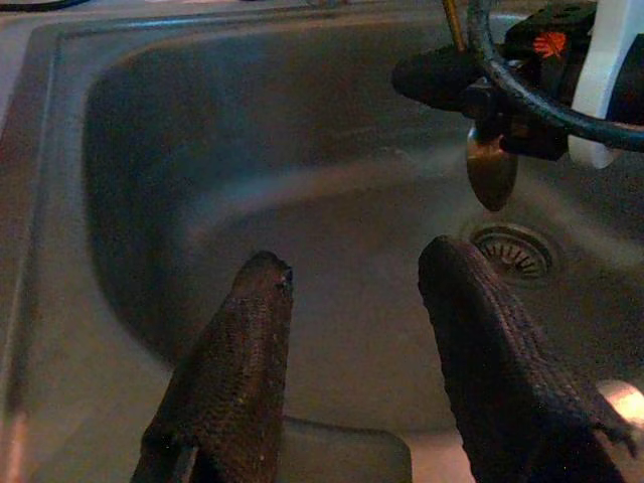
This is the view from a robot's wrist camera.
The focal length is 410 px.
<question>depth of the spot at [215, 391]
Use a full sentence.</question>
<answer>The camera is separated from the spot at [215, 391] by 0.060 metres.</answer>
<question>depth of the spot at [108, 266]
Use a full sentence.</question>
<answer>The camera is separated from the spot at [108, 266] by 0.154 metres.</answer>
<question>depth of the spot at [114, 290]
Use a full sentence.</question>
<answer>The camera is separated from the spot at [114, 290] by 0.143 metres.</answer>
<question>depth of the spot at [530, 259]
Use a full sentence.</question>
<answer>The camera is separated from the spot at [530, 259] by 0.426 metres.</answer>
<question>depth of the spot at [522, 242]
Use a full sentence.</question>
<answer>The camera is separated from the spot at [522, 242] by 0.438 metres.</answer>
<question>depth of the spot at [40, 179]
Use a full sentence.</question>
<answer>The camera is separated from the spot at [40, 179] by 0.171 metres.</answer>
